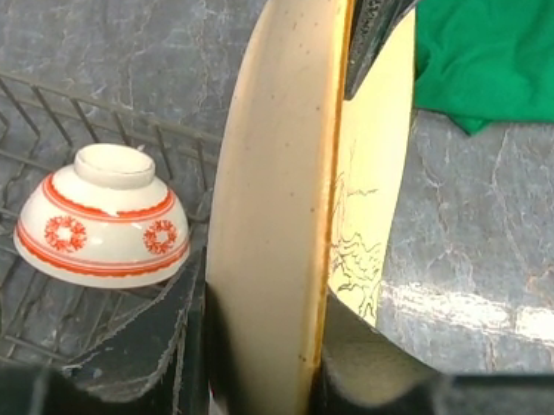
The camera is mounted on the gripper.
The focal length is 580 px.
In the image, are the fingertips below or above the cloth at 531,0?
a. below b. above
a
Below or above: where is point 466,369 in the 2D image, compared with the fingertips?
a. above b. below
b
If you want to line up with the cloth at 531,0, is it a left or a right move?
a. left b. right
b
